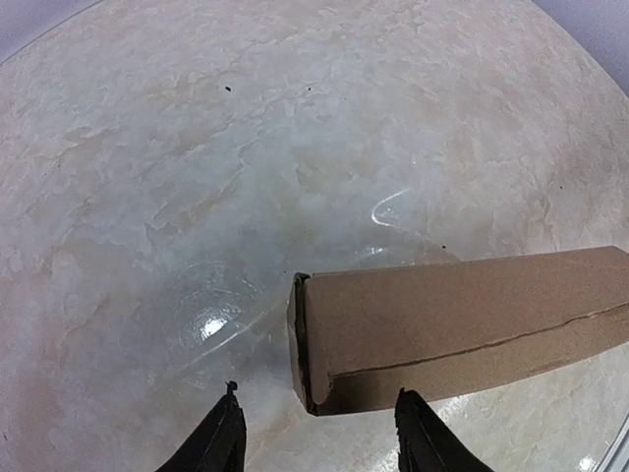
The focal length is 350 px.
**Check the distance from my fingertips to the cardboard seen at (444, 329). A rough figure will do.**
The gap is 44 millimetres.

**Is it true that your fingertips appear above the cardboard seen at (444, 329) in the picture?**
No.

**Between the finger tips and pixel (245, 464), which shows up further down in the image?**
In the image, pixel (245, 464) appears further down.

